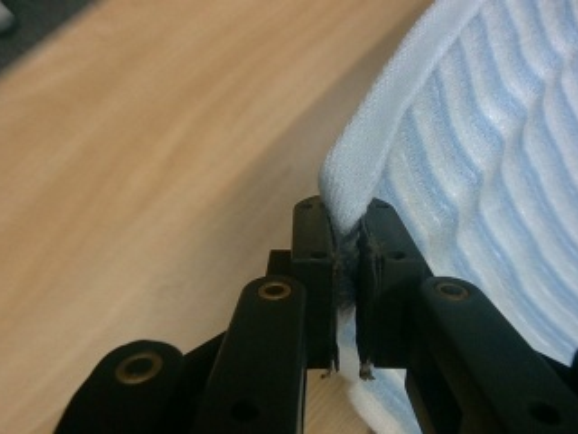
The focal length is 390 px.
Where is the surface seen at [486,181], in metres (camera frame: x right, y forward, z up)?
(0.112, 0.217, 0.020)

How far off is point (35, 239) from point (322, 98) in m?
0.195

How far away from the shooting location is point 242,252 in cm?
22.7

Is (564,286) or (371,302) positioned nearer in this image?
(371,302)

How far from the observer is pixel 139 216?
0.236 meters

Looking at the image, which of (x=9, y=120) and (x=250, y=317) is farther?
(x=9, y=120)

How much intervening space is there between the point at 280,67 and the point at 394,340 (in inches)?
8.69

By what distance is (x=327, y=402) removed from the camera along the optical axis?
0.201 metres

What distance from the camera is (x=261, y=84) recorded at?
0.844 ft

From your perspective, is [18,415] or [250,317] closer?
[250,317]

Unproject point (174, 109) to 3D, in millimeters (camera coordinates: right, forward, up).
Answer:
(-74, 255, 70)

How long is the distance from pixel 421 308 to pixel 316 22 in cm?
25.0

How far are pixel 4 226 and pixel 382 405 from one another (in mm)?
239

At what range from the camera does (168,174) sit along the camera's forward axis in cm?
24.3

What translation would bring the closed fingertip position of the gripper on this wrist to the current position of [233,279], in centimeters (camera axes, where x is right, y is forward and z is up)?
(-4.5, 11.1, -2.9)

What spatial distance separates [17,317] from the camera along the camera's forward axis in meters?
0.223

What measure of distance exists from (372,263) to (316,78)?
0.202 metres

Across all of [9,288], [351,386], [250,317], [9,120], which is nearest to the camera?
[250,317]

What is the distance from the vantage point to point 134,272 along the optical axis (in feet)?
0.744

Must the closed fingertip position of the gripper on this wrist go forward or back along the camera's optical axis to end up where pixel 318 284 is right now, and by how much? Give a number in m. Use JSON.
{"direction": "back", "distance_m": 0.032}

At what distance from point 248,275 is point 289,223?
0.127ft

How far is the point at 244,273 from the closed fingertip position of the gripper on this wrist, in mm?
121

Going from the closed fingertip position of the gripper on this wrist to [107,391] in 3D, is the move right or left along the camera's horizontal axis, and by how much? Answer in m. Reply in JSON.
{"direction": "left", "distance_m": 0.039}

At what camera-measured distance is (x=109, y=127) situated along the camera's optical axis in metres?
0.253

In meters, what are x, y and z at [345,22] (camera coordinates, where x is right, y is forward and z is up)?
(0.039, 0.268, 0.134)

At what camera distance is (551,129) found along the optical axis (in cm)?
23.1

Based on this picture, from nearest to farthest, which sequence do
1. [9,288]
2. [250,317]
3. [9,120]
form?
[250,317]
[9,288]
[9,120]
